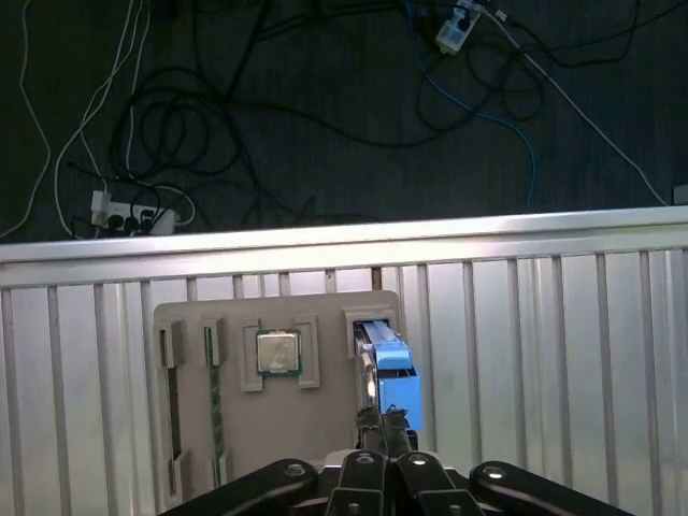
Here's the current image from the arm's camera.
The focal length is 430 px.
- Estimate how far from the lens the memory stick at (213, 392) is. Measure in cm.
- I'd estimate 33.7 centimeters.
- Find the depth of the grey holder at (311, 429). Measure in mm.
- I'd estimate 359 millimeters.
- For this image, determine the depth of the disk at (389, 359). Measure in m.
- Maybe 0.205 meters.
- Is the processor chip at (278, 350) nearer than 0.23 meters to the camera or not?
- nope
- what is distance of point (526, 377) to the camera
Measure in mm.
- Roughly 370 millimeters.
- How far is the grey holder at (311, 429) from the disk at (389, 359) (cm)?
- Around 18.7 centimeters, point to point.
